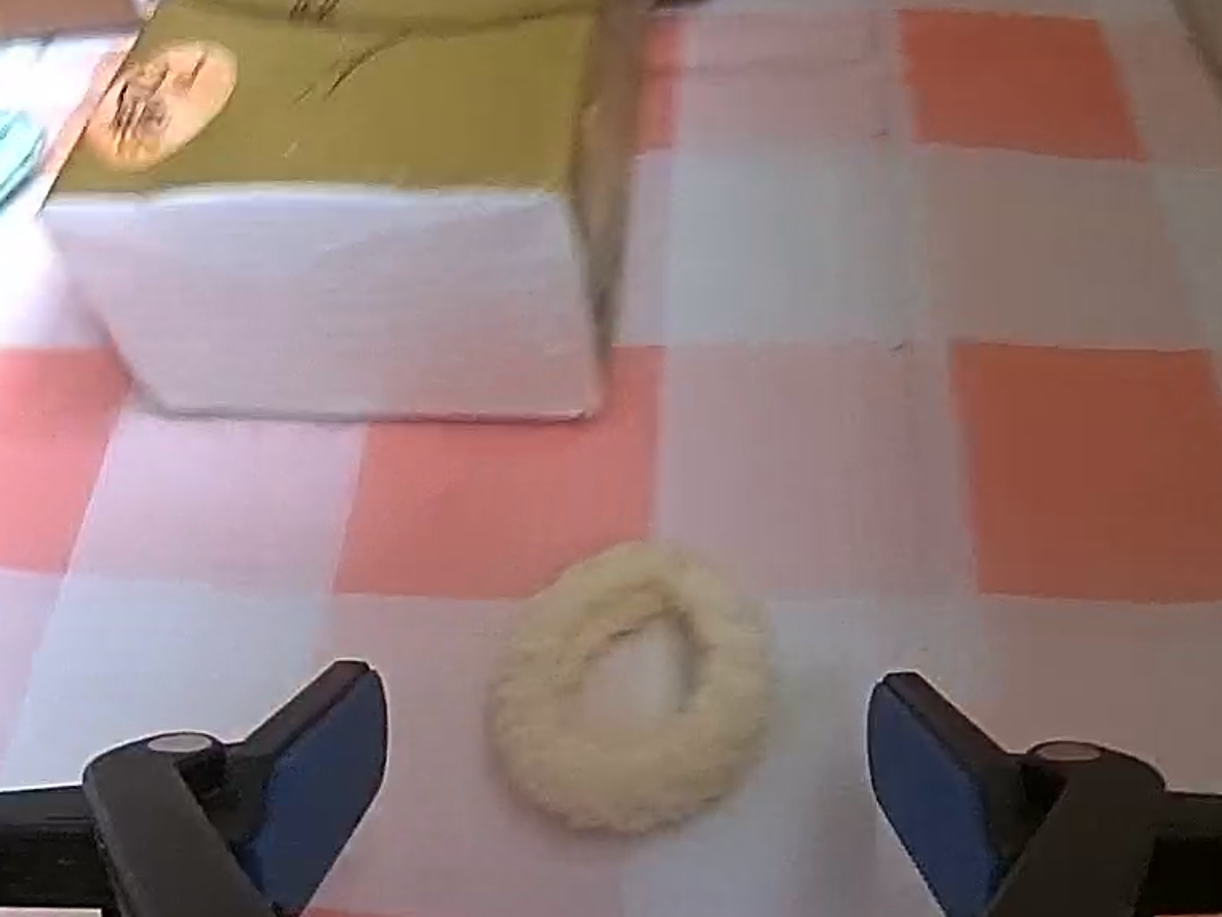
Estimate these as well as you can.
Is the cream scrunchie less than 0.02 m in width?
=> No
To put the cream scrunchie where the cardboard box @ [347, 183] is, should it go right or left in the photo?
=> Left
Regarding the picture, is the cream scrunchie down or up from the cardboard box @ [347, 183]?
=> Down
